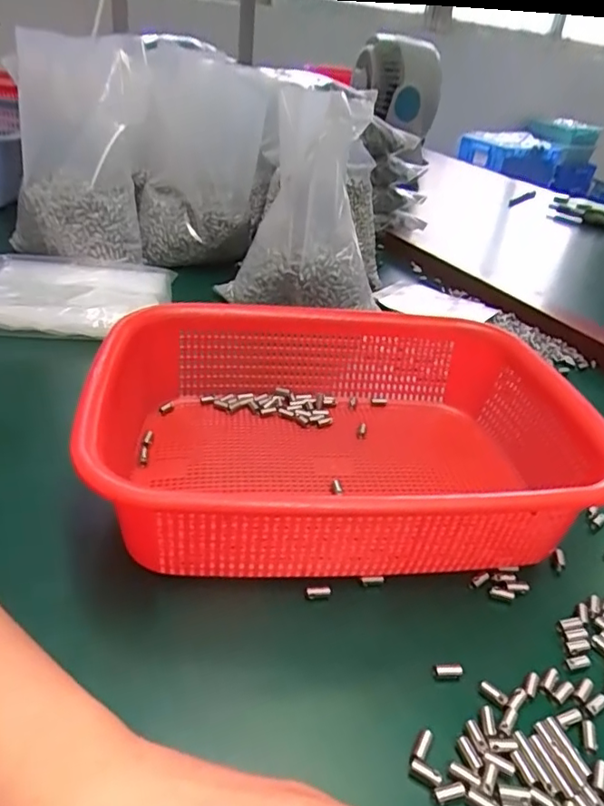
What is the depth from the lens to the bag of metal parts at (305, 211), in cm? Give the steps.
Edge pixels: (295, 86), (295, 305)
True size across the line of sight ≈ 20.0 cm
Apparent size = 305 - 86 = 219 px
Focal length ≈ 560 px
Distance = focal length * true size / apparent size = 560 * 20.0 / 219 = 51.1 cm
